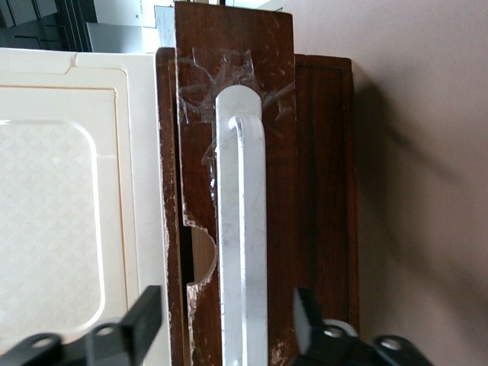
Operator: What's the fingertip-to-target distance if the target is the white bar handle seen at (242, 229) (mm)? Leave out the unit.
Robot: 32
